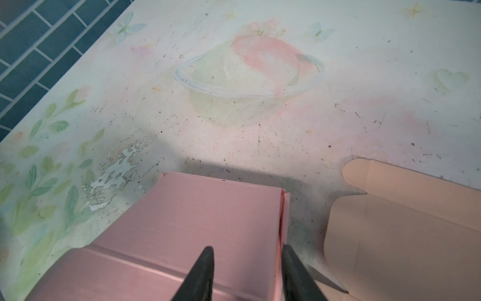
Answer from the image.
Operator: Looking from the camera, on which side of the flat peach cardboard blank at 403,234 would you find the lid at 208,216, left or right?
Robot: Left.
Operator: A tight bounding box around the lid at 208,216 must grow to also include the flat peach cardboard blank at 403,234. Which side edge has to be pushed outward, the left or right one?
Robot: Right.
